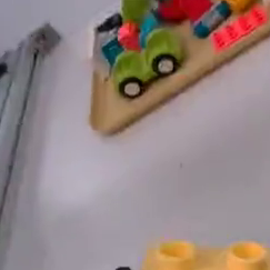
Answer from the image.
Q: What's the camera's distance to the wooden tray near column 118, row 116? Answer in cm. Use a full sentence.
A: The wooden tray near column 118, row 116 is at a depth of 51.5 cm.
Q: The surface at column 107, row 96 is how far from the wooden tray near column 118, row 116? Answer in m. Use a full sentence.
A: As the crow flies, the wooden tray near column 118, row 116 to the surface at column 107, row 96 is 0.063 m.
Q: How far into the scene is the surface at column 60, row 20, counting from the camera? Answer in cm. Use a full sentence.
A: In camera coordinates, the surface at column 60, row 20 has a depth of 84.0 cm.
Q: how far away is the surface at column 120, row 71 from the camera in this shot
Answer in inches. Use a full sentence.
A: The surface at column 120, row 71 sits 20.4 in from the camera.
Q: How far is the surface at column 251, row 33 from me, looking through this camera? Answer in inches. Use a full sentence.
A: The camera sees the surface at column 251, row 33 at a depth of 17.0 in.
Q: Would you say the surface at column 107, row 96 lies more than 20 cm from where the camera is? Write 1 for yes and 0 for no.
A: 1
